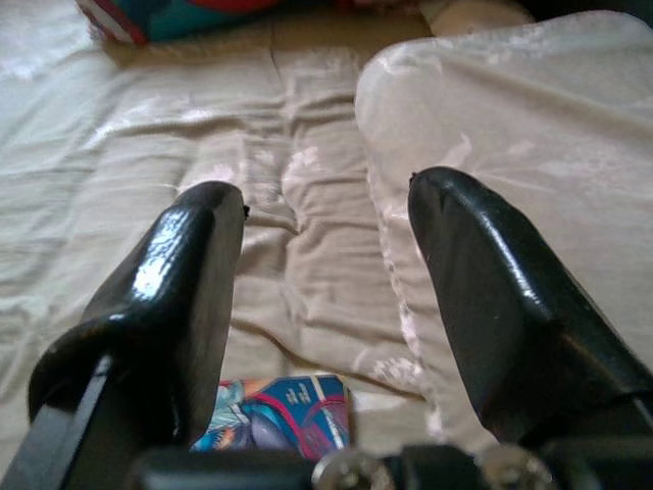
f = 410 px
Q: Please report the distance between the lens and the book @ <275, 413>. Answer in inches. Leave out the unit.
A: 13.4
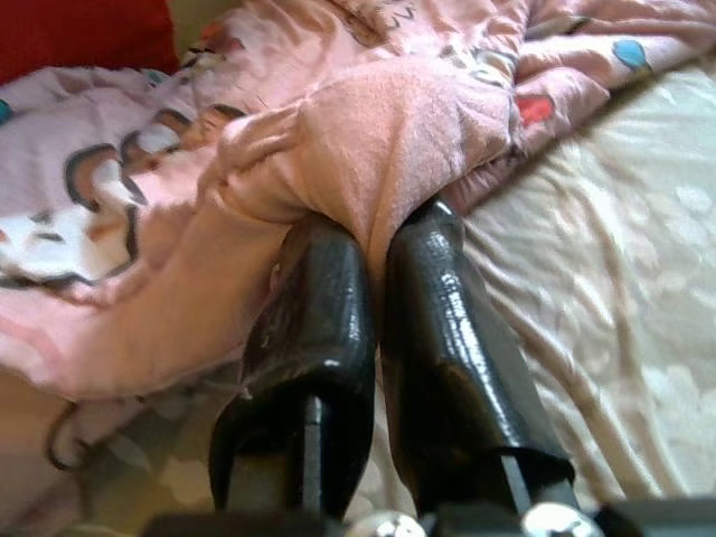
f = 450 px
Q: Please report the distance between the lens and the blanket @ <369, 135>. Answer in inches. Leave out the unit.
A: 2.9
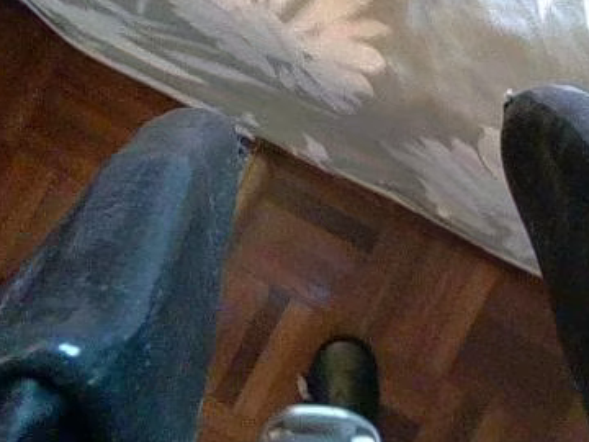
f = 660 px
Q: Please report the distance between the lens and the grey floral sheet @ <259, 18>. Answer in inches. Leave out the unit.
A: 11.8
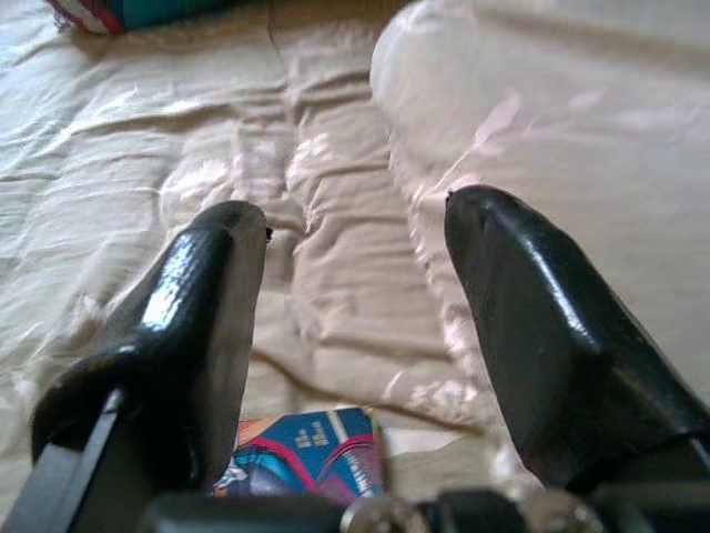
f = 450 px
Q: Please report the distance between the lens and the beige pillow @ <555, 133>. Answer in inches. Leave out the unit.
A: 11.8
